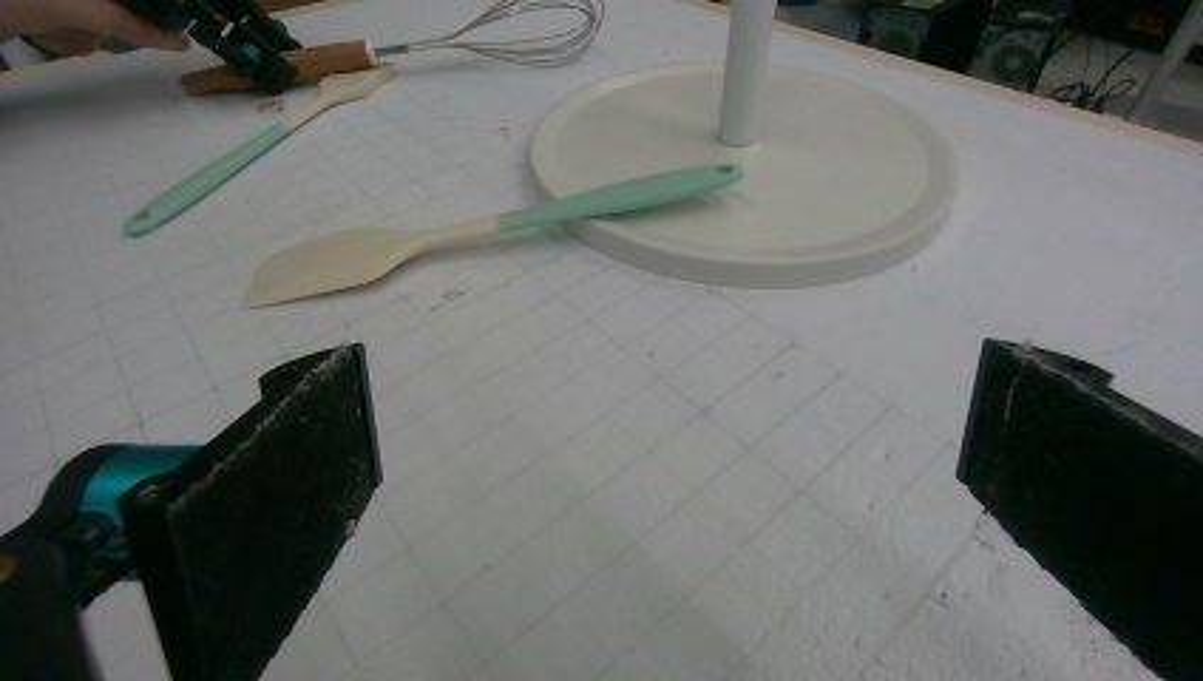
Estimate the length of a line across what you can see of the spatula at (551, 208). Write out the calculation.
True size ~ 20.1 cm
Endpoints: (254, 282), (725, 165)
Size in pixels = sqrt((725 - 254)**2 + (282 - 165)**2) = 485 px
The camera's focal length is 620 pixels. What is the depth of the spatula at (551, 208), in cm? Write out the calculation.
Depth = focal length * true size / size in pixels = 620 * 20.1 / 485 = 25.7 cm
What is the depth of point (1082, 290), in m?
0.235
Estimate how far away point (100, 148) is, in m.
0.344
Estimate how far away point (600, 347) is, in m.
0.220
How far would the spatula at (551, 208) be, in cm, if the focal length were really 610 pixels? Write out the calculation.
Depth = focal length * true size / size in pixels = 610 * 20.1 / 485 = 25.3 cm
